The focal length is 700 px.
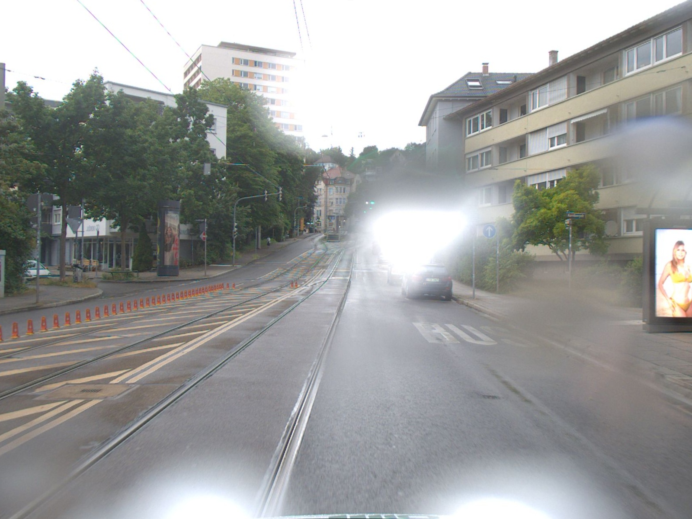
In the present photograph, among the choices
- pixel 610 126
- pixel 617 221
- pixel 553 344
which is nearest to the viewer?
pixel 553 344

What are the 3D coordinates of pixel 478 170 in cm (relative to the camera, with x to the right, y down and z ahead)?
(1028, -656, 5390)

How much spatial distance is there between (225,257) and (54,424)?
60.0 m

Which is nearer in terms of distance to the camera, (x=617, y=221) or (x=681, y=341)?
(x=681, y=341)

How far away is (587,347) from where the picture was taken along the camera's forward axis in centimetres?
1207

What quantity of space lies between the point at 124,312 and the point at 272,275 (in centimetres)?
2807

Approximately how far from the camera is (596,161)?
140 feet

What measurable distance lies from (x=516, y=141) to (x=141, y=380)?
4653cm

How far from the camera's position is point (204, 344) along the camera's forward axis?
12.0 metres

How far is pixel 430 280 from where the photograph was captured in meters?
27.3

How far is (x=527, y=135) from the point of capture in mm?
47381

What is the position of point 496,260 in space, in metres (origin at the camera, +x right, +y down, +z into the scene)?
(7.08, 0.02, 32.87)

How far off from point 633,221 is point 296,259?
35.7 m

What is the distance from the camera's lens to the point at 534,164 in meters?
46.4

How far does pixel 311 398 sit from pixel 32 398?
304 cm

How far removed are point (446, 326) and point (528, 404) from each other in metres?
8.36

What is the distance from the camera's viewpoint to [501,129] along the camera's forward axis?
50531 mm

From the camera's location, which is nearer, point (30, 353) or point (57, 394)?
point (57, 394)

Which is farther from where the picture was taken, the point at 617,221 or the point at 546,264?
the point at 546,264

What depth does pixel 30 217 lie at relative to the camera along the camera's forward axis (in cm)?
2630

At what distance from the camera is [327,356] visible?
10.8 metres

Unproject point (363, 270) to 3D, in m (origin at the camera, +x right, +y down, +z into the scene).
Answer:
(1.36, 0.78, 52.53)

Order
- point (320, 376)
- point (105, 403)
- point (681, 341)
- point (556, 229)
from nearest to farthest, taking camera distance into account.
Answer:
point (105, 403) < point (320, 376) < point (681, 341) < point (556, 229)
